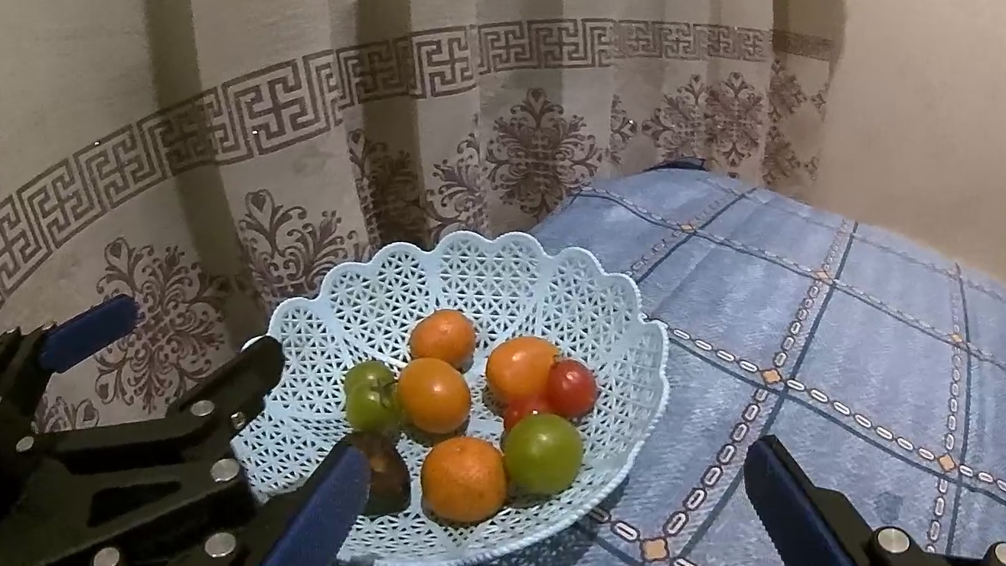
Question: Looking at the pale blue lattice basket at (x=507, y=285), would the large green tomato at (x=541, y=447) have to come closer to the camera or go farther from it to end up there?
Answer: farther

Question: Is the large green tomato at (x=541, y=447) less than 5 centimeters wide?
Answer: yes

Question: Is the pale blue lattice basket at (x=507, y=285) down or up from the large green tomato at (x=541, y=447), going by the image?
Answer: up

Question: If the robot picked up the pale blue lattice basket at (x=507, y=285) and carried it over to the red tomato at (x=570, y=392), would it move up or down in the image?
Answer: down

